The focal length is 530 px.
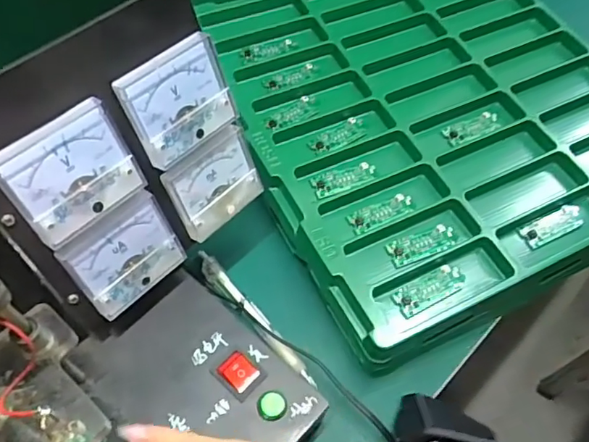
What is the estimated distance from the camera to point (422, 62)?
53.8cm

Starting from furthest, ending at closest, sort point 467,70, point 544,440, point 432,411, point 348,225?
point 544,440
point 467,70
point 348,225
point 432,411

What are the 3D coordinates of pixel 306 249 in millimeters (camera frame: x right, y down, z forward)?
(10, 23, 418)

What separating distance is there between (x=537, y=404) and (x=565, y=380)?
3.09 inches

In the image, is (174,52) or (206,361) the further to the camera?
(206,361)

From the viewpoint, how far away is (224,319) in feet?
1.20

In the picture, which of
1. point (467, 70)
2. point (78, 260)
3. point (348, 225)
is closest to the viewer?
point (78, 260)

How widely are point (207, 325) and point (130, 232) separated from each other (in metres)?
0.08

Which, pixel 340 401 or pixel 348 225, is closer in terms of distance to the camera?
pixel 340 401

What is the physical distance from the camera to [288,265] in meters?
0.45

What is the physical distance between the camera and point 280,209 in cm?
44.6

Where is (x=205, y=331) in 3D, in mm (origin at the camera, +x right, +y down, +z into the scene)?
(-61, 76, 358)

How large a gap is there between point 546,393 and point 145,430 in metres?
1.07

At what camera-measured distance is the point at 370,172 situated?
461mm

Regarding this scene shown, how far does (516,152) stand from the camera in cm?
48.2

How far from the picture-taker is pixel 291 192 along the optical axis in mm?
432

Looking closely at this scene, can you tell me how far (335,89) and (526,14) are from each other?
25.1 cm

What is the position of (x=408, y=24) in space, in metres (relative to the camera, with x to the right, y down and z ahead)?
(0.122, -0.209, 0.572)

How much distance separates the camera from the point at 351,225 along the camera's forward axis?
1.407ft

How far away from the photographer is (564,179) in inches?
18.65

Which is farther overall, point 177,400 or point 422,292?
point 422,292

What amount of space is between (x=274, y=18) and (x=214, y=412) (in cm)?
40.1

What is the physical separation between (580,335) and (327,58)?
0.95 metres
